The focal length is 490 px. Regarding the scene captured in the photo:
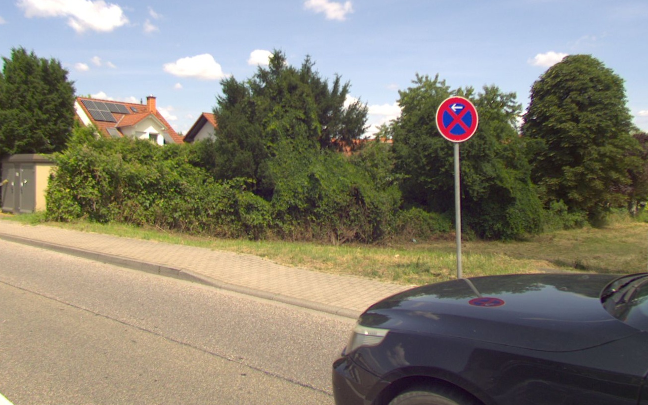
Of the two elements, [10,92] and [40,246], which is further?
[10,92]

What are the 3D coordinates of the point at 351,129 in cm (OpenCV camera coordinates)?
(131, -346, 2369)

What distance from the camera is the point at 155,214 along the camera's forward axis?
53.7ft

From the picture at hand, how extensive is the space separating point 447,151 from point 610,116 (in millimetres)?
16434

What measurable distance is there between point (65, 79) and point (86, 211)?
7.60m

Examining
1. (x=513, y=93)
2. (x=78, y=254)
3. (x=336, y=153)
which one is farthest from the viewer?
(x=513, y=93)

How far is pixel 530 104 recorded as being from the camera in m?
38.2

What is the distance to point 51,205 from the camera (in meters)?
14.4

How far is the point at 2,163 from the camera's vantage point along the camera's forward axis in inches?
726

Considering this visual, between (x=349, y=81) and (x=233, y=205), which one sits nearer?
(x=233, y=205)

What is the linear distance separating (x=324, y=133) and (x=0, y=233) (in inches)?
567

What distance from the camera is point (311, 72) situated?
859 inches

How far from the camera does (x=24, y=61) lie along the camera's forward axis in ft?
58.7

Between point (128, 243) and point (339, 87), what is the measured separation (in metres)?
15.7

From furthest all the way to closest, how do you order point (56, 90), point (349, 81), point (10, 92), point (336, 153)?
point (349, 81) > point (336, 153) > point (56, 90) > point (10, 92)

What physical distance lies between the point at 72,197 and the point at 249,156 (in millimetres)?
6584

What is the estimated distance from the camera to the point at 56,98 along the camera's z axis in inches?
732

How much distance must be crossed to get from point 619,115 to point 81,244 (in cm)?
3552

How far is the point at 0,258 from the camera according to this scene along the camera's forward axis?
30.5 feet

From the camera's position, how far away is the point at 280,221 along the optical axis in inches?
771

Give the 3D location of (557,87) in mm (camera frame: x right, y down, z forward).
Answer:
(16559, -8005, 35692)

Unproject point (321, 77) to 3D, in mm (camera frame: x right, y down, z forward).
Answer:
(-132, -5799, 23218)

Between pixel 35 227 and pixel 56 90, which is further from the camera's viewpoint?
pixel 56 90
